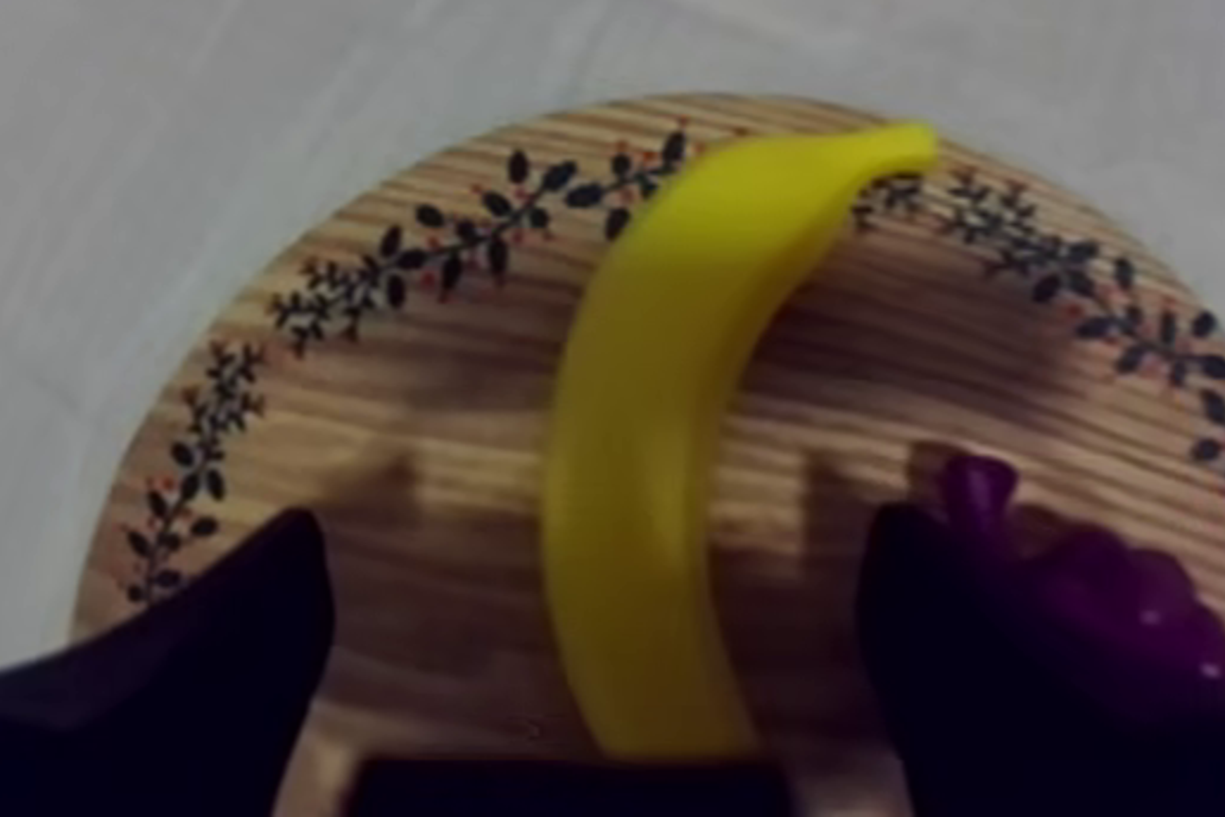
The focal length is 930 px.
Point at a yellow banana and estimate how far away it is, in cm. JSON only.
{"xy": [661, 447], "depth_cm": 16.6}
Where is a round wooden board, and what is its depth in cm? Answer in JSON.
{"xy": [402, 378], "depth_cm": 19.9}
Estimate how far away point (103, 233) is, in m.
0.219
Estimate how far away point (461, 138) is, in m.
0.214
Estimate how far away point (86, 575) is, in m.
0.195
